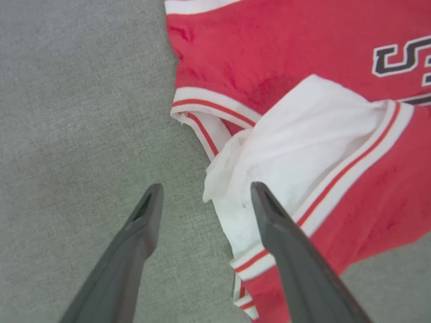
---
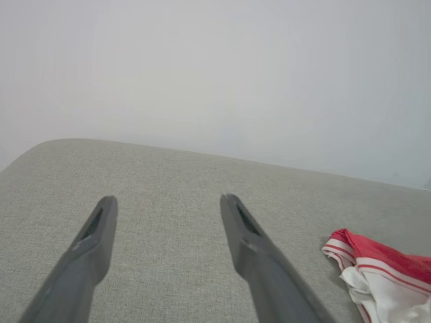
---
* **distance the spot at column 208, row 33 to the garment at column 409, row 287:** 54.6cm
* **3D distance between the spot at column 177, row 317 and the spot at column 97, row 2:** 61.4cm
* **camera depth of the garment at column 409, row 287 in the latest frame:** 28.7cm
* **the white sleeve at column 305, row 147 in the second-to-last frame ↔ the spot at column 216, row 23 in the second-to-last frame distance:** 12.0cm
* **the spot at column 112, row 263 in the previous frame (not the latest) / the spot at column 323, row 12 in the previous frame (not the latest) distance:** 22.4cm
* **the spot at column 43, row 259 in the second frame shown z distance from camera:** 24.5cm
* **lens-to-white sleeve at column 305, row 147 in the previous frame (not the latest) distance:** 15.6cm
